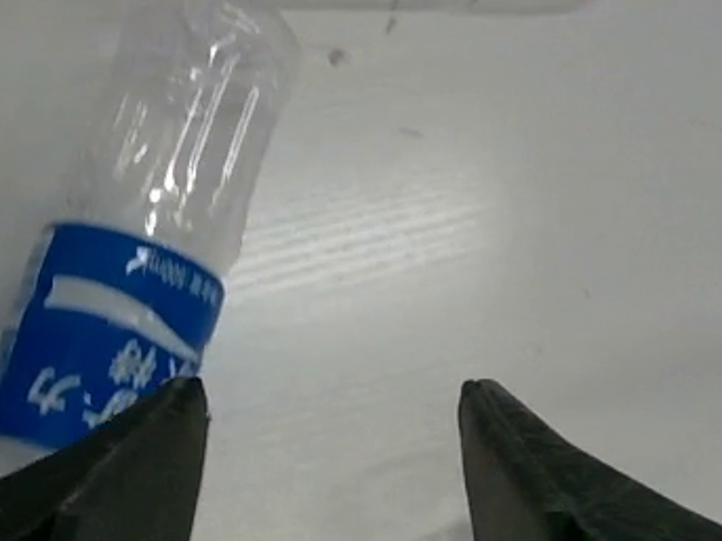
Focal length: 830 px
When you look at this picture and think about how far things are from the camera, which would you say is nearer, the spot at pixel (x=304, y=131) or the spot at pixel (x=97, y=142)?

The spot at pixel (x=97, y=142).

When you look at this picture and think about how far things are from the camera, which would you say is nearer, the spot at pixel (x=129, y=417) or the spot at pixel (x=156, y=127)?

The spot at pixel (x=129, y=417).

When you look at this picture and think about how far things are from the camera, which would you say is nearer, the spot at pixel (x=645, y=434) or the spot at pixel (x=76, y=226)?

The spot at pixel (x=76, y=226).

